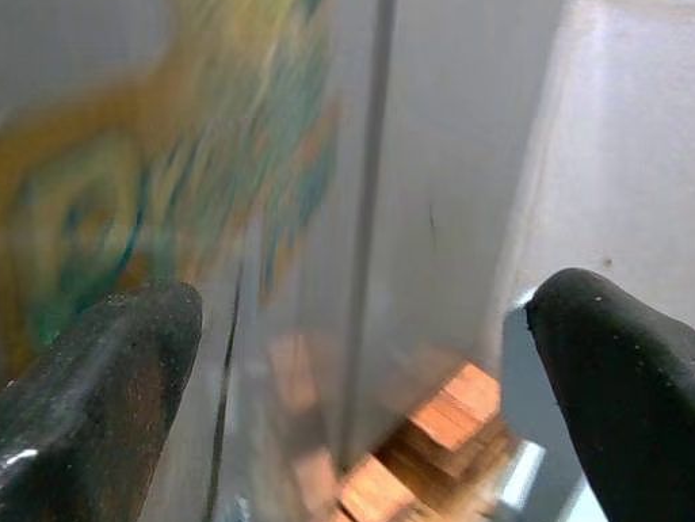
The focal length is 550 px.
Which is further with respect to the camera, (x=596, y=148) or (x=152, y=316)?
(x=596, y=148)

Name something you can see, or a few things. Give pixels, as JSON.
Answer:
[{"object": "blurred colourful sticker", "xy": [160, 175]}]

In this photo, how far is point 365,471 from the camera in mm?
798

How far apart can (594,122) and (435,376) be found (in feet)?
1.454

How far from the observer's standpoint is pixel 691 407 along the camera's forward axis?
6.5 cm

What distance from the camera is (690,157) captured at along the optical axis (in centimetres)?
69.7

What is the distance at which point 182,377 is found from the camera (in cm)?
9.3

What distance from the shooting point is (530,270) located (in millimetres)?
893

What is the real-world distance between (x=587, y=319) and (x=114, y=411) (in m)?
0.068

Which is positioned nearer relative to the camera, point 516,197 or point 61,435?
point 61,435

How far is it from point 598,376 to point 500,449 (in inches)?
40.17

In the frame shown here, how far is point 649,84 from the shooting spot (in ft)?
2.276

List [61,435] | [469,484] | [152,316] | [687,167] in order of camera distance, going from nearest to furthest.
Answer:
[61,435]
[152,316]
[687,167]
[469,484]

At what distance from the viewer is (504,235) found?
861 millimetres

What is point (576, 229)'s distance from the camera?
2.691 feet

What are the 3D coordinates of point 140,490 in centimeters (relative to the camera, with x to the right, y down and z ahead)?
(-3.0, 3.3, 7.8)

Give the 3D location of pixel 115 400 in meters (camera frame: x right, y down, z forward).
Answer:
(-0.029, 0.018, 0.067)

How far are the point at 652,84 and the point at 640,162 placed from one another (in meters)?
0.097
